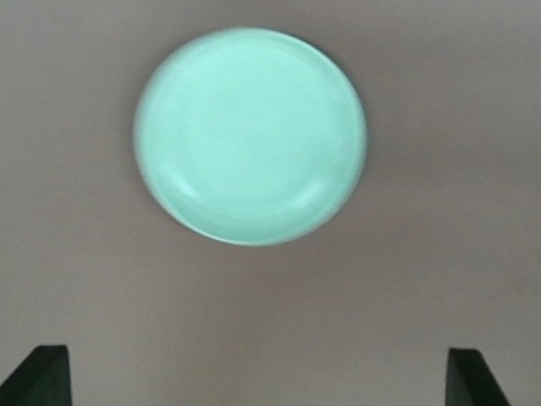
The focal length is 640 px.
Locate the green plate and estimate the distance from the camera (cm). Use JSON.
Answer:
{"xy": [249, 137], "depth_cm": 59.1}

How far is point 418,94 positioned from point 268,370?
32.6 centimetres

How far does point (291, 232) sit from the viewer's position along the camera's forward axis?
0.60 metres

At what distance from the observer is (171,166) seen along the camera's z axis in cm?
59.3

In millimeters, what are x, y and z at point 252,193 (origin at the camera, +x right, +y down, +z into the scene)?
(-17, -10, 610)

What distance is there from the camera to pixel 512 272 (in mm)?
669

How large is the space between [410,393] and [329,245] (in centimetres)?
20.3

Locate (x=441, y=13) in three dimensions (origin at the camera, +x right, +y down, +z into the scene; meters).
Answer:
(0.157, -0.174, 0.567)

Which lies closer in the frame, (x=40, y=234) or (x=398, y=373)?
(x=40, y=234)

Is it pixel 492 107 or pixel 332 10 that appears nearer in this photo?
pixel 332 10

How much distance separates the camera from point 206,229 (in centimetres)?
60.6

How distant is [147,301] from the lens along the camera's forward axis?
64.9 centimetres

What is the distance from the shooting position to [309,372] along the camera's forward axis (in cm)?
69.2

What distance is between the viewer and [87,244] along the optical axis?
62.3 cm

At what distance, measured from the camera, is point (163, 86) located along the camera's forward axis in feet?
1.82

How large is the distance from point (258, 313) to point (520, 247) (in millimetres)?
279

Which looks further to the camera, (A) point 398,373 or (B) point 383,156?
(A) point 398,373

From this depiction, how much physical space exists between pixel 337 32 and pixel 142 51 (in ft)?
0.58
